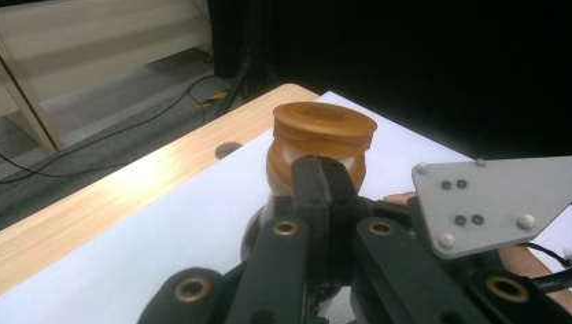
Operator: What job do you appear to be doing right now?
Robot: I seem to be gripping or reaching for an object with an orange-brown top on the table.
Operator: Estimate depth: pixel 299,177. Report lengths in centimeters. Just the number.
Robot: 9.6
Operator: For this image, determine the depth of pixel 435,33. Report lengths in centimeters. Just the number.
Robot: 75.0
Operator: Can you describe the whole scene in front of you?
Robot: Dark gripper fingers reach over a wooden table partly covered by a white sheet, with an orange-brown lidded object just beyond them. A light grey metal plate with screws is on the right, with part of a hand near it. Behind the table there is a dark backdrop, and a grey floor with cables is on the left.
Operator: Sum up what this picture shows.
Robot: A dark gripper is at an orange-brown lidded object on a white-covered wooden table, with a hand and a grey metal plate to the right.
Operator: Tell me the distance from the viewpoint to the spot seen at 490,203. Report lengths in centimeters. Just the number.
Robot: 13.1
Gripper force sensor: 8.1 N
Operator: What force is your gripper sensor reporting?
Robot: The gripper force sensor reads 8.1 N.
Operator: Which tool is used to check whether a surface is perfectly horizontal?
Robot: A spirit level
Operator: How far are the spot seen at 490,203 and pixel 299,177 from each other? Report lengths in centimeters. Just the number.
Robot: 9.4
